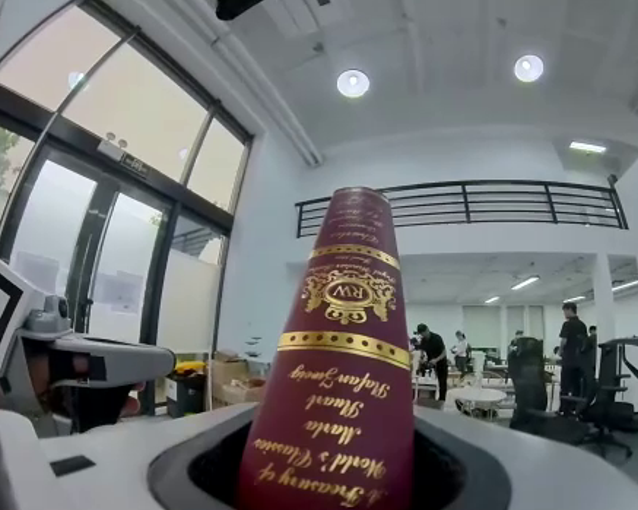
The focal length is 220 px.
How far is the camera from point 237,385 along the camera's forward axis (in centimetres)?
217.5

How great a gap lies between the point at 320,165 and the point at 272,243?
2.323 m

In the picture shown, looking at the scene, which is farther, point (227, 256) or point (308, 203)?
point (308, 203)

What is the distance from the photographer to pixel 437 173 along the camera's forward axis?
382.9 cm

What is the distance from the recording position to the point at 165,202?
2.538 metres

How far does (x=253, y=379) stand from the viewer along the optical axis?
7.404 ft

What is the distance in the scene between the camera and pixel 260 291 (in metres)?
3.549

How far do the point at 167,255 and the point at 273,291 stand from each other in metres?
1.888

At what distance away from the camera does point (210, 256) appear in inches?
125.22

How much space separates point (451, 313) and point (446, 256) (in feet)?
16.800

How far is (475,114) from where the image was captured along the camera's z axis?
12.277 ft

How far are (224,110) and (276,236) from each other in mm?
2461

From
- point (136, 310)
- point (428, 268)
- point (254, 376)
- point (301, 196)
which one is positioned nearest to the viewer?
point (136, 310)

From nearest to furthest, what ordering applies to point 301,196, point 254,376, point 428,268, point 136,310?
point 136,310, point 254,376, point 428,268, point 301,196

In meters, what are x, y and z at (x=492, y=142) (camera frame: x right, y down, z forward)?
(3.376, -2.388, 3.584)

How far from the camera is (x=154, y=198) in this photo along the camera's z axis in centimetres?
239.9

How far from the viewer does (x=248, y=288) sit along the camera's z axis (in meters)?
3.332

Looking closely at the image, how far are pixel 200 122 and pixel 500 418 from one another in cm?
631.1

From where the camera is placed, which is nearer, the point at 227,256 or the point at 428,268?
the point at 227,256

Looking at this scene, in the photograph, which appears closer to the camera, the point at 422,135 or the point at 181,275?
the point at 181,275

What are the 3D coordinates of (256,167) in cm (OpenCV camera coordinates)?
(-107.8, -153.5, 374.9)

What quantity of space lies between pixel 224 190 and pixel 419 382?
429.0cm

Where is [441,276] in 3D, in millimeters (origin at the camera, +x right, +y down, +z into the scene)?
(2781, 427, 4599)
